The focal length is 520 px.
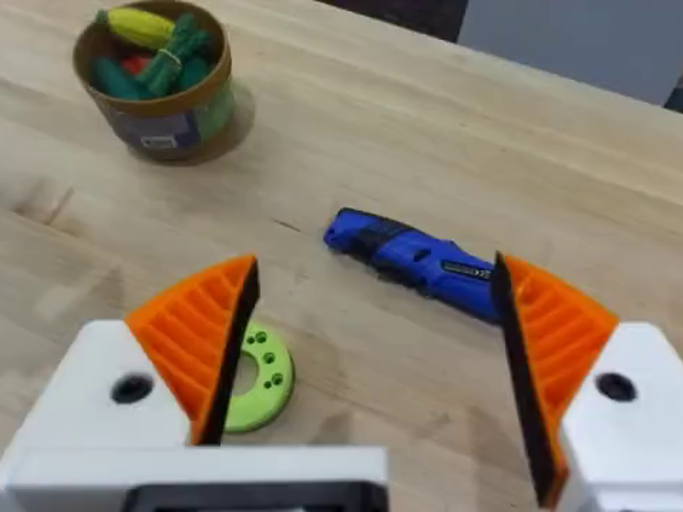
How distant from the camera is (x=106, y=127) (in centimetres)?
52.0

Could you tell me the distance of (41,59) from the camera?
1.816ft

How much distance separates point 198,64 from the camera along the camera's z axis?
0.469 m

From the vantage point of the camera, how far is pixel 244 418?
0.368 metres

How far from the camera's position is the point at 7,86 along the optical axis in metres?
0.538

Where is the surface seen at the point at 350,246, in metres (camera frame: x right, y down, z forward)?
(0.008, -0.008, 0.433)

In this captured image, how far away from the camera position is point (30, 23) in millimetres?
574

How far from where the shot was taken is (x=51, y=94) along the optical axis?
53.5 cm

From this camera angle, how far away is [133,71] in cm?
46.8

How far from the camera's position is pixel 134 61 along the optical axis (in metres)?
0.474
